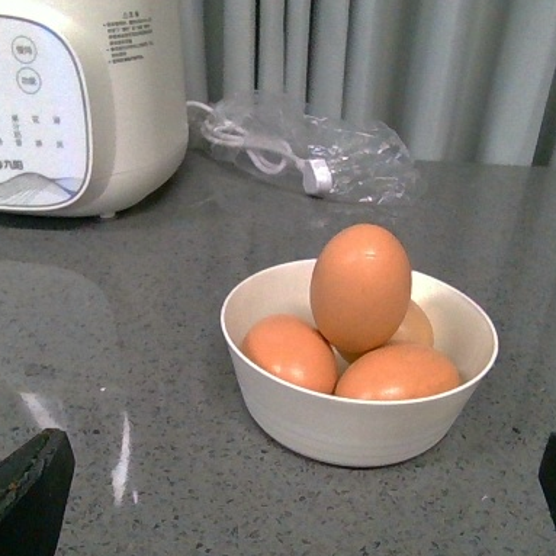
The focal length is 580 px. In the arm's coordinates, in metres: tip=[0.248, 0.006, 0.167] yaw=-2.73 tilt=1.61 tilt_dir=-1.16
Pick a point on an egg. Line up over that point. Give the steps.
Egg: at (360, 289)
Spot straight below the gripper: below the image
Offset right in the image ≈ 0.035 m
Offset up in the image ≈ 0.132 m
Image right, in the arm's axes = (cos(yaw), sin(yaw)) = (cos(-2.73), sin(-2.73)) = (-0.916, -0.400)
Image up, in the arm's axes = (-sin(yaw), cos(yaw)) = (0.400, -0.916)
Move = offset right · image right + offset up · image up = 0.035 · (-0.916, -0.400) + 0.132 · (0.400, -0.916) = (0.021, -0.135) m
Target = tip + move = (0.248, 0.006) + (0.021, -0.135) = (0.269, -0.129) m
Distance to move = √(0.021² + (-0.135)²) = 0.137 m
Lined up before the move (within 0.02 m)? 0.137 ≥ 0.02, so no
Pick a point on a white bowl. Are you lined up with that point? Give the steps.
White bowl: at (360, 420)
Spot straight below the gripper: below the image
Offset right in the image ≈ 0.031 m
Offset up in the image ≈ 0.090 m
Image right, in the arm's axes = (cos(yaw), sin(yaw)) = (cos(-2.73), sin(-2.73)) = (-0.916, -0.400)
Image up, in the arm's axes = (-sin(yaw), cos(yaw)) = (0.400, -0.916)
Move = offset right · image right + offset up · image up = 0.031 · (-0.916, -0.400) + 0.090 · (0.400, -0.916) = (0.008, -0.095) m
Target = tip + move = (0.248, 0.006) + (0.008, -0.095) = (0.256, -0.089) m
Distance to move = √(0.008² + (-0.095)²) = 0.095 m
Lined up (within 0.02 m)? 0.095 ≥ 0.02, so no
